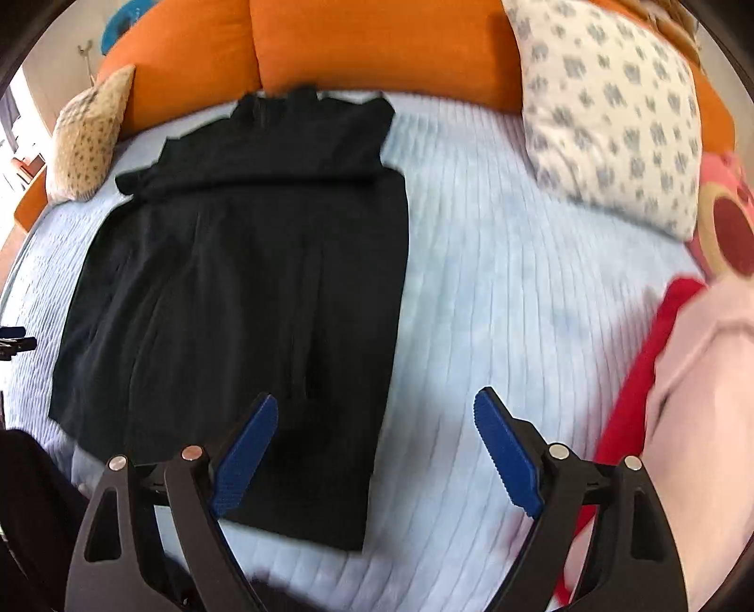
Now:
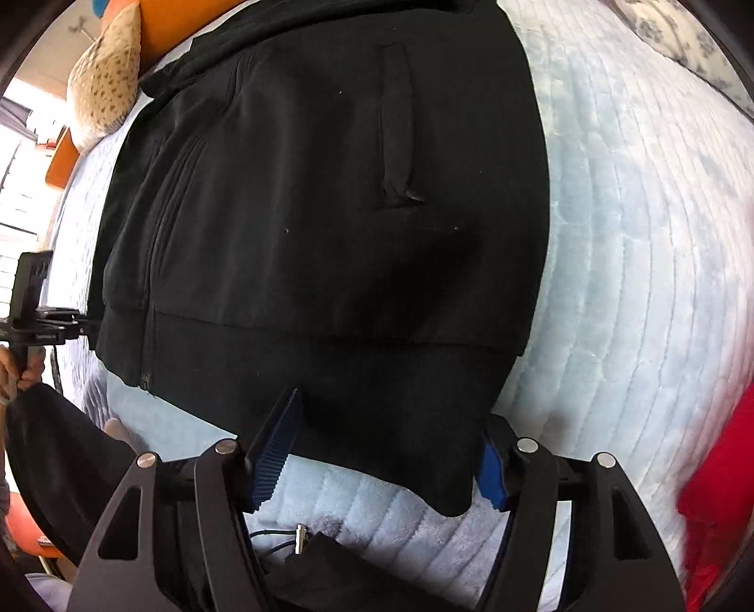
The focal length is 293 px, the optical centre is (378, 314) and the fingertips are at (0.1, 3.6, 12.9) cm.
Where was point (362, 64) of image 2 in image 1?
[289, 253]
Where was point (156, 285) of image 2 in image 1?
[134, 406]
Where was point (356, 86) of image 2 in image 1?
[283, 279]
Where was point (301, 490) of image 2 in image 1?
[243, 548]
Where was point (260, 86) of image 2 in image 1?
[214, 252]
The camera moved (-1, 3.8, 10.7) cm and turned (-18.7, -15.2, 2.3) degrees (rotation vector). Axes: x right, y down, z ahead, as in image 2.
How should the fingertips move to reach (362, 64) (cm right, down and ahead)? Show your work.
In image 1: (289, 253)
Lens distortion: too large to triangulate
Depth by eye ≈ 15.2 cm
Right of the camera ≈ -1.2 cm
Down from the camera ≈ -18.0 cm
From the fingertips = (right, down, depth) − fingertips = (-1.2, -18.0, 15.2) − (0.1, 3.6, 12.9) = (-1.3, -21.6, 2.3) cm
Between the fingers? no
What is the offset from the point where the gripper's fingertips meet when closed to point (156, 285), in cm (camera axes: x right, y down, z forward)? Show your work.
In image 1: (134, 406)
Lens distortion: too large to triangulate
Depth by eye ≈ 16.7 cm
Right of the camera ≈ -16.2 cm
Down from the camera ≈ -2.1 cm
From the fingertips = (right, down, depth) − fingertips = (-16.2, -2.1, 16.7) − (0.1, 3.6, 12.9) = (-16.3, -5.7, 3.8) cm
Between the fingers? no
